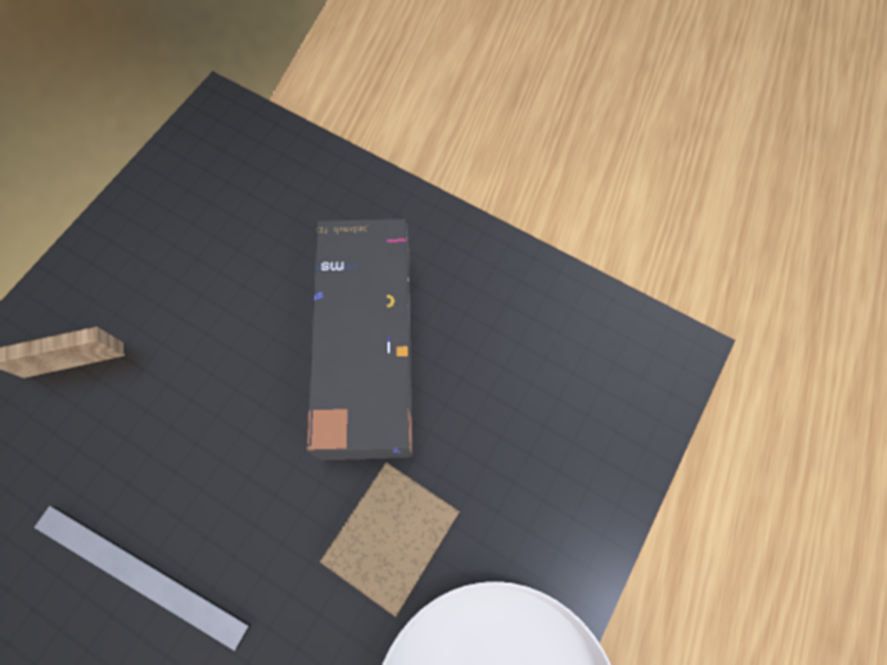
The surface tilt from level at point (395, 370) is 0°.
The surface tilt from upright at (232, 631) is 90°.
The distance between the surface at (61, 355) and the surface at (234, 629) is 7.8 in.
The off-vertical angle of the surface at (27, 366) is 0°.
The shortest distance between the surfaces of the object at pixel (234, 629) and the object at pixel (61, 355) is 3.4 in.
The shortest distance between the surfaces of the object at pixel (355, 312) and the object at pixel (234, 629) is 3.8 in.
